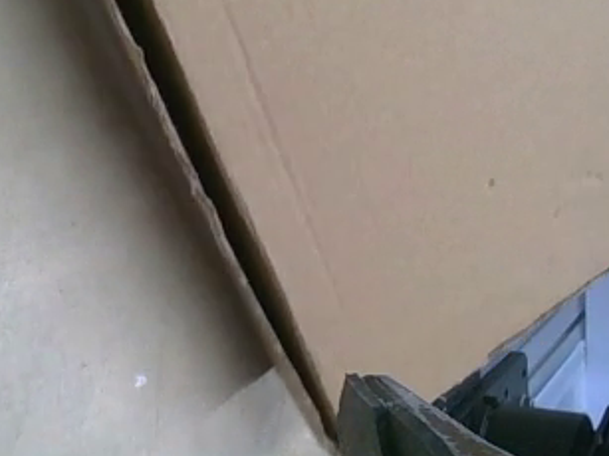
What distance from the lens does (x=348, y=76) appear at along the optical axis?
0.24 meters

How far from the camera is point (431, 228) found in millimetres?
282

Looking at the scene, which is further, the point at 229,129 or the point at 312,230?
the point at 312,230

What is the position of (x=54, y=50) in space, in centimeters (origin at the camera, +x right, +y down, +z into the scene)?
(-7.2, -5.1, 24.0)

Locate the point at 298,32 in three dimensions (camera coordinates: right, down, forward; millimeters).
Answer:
(-2, -51, 227)

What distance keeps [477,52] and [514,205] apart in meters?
0.06

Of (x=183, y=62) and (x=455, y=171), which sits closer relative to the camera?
(x=183, y=62)

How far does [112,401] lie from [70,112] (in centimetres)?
9.2

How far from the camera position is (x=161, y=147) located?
0.28 metres

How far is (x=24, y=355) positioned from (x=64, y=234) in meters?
0.04

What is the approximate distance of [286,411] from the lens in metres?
0.36

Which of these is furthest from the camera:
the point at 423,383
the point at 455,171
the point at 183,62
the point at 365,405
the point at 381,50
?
the point at 423,383

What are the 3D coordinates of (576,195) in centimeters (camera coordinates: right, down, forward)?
(9.3, -1.1, 31.3)

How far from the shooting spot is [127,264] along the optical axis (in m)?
0.27

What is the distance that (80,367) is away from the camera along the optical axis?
0.825 feet

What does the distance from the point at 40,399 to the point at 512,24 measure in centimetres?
17.8

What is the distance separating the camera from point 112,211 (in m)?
0.26

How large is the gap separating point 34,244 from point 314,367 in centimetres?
9.7

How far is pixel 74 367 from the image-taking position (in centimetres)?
24.9

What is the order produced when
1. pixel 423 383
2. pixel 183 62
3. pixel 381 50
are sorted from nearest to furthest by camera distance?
pixel 183 62
pixel 381 50
pixel 423 383

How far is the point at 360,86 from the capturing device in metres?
0.24

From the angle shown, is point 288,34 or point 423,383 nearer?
point 288,34

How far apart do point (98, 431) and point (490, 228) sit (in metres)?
0.14
